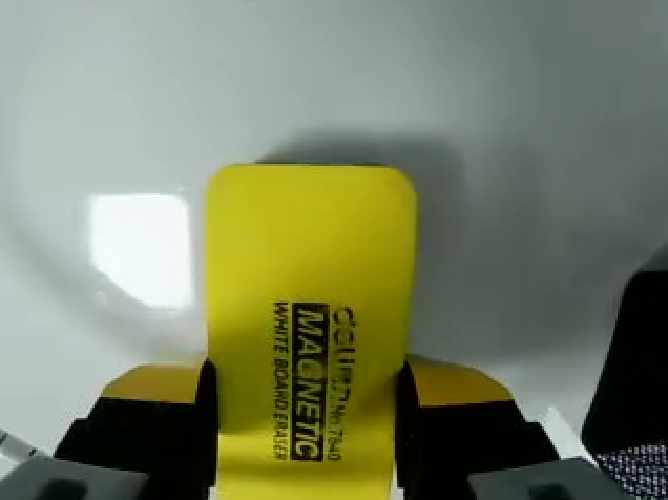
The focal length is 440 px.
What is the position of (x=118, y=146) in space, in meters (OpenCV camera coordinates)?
(-0.068, -0.031, 0.126)

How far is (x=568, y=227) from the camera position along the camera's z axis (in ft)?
0.417

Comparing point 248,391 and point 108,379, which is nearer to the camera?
point 248,391

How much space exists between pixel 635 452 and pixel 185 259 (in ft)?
0.588

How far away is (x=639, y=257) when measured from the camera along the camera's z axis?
12.9 centimetres

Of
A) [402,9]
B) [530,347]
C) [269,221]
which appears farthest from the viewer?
[530,347]

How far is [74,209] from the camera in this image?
131 millimetres

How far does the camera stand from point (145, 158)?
126 mm

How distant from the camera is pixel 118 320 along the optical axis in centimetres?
13.9

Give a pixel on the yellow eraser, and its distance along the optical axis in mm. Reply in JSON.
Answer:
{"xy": [314, 286], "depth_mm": 94}

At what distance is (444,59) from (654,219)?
9.4cm

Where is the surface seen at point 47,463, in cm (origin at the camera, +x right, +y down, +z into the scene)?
(-4.5, 3.8, 5.6)

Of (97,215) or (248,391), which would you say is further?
(97,215)

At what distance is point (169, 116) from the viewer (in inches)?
4.85

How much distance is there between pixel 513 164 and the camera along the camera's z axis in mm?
123

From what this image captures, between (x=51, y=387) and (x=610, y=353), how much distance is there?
8.30 inches

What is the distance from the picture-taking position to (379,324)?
0.095m

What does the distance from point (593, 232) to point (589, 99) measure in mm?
42
